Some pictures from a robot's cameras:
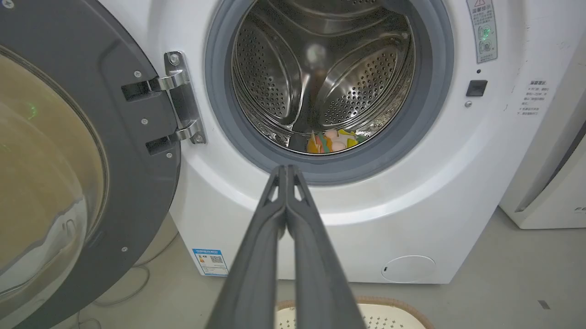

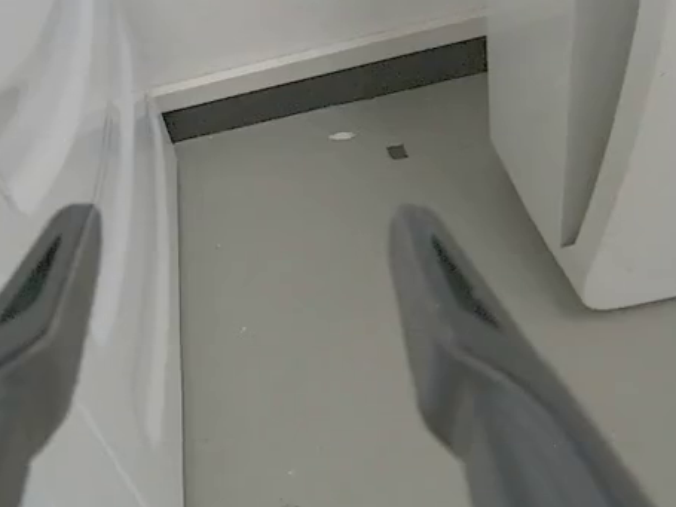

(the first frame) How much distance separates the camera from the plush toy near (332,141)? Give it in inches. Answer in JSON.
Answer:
{"result_in": 23.1}
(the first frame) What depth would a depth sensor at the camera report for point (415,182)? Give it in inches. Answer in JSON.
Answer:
{"result_in": 15.2}
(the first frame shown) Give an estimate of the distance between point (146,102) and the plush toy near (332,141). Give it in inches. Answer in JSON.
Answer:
{"result_in": 16.7}
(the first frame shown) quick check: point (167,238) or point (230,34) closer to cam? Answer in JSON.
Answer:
{"result": "point (230,34)"}
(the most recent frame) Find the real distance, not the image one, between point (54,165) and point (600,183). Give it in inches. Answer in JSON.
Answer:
{"result_in": 12.9}
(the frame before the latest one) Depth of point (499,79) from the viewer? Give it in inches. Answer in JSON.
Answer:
{"result_in": 11.2}
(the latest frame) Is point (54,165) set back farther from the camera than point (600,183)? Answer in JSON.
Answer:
{"result": false}
